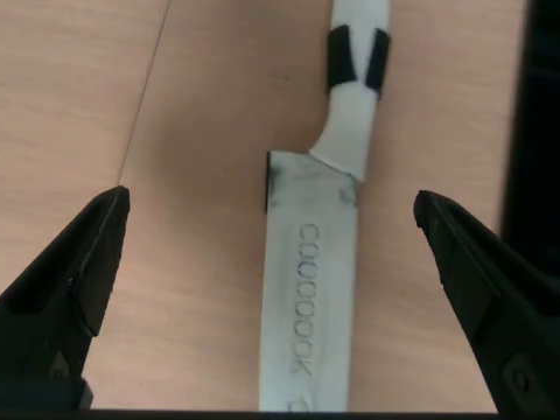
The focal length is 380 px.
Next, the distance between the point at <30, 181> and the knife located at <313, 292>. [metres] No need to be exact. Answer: 0.16 meters.
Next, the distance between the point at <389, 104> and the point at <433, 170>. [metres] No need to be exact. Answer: 0.04 meters.
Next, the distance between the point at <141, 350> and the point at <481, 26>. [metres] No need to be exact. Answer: 0.26 meters.
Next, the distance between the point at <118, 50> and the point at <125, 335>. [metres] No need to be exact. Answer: 0.15 meters.
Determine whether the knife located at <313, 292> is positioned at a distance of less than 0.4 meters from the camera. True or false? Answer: True.
